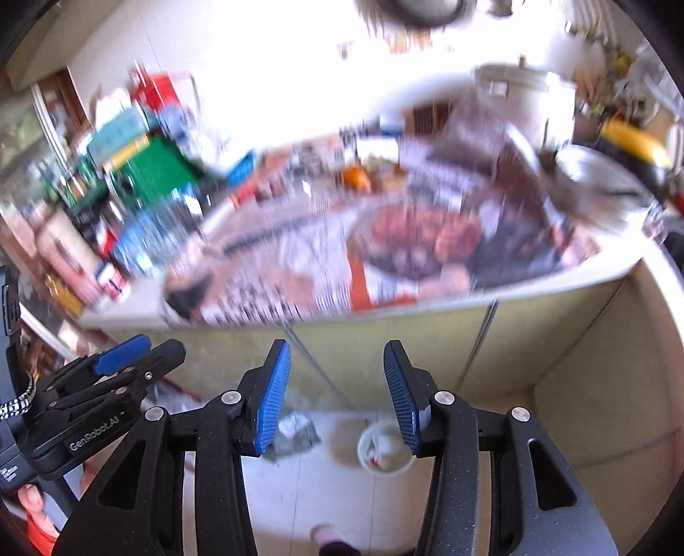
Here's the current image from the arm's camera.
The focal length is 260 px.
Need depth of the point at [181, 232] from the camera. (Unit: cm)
48.8 cm
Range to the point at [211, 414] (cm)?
6.7 cm
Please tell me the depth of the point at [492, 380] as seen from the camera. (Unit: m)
0.609 m
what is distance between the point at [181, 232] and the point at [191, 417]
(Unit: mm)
527 mm
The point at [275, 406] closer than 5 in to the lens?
yes
